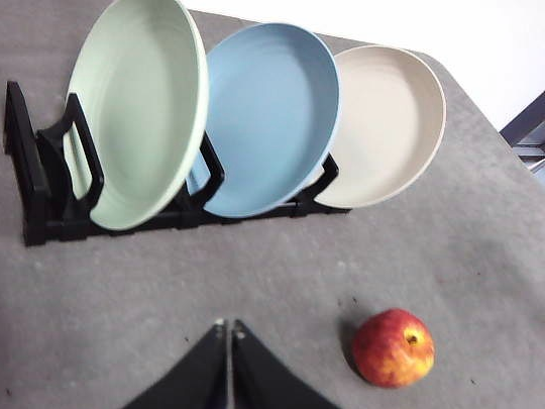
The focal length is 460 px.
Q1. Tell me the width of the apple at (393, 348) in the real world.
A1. 8.0 centimeters

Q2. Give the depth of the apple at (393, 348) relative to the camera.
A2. 43.6 centimeters

